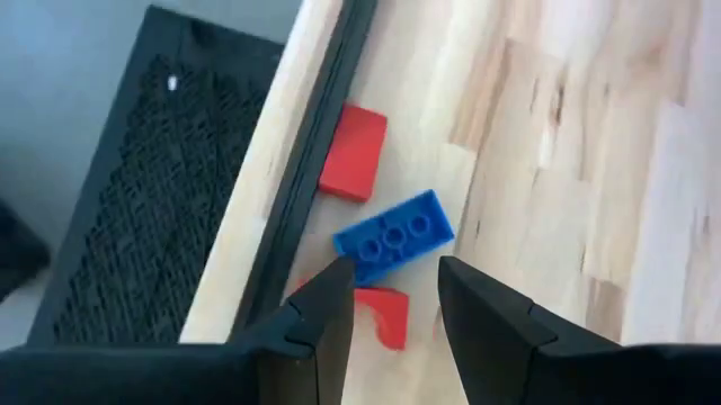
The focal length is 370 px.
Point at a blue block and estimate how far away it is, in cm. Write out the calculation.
Pixel: (393, 234)
Opposite edges: (381, 212), (404, 263)
Size in pixels = sqrt((404 - 381)**2 + (263 - 212)**2) = 56 px
Actual size ~ 3.2 cm
Distance = focal length * actual size / size in pixels = 370 * 3.2 / 56 = 21.1 cm
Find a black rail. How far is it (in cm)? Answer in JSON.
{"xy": [304, 169], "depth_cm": 20.9}
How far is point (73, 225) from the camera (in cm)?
44.1
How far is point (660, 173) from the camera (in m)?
0.268
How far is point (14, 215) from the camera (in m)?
0.921
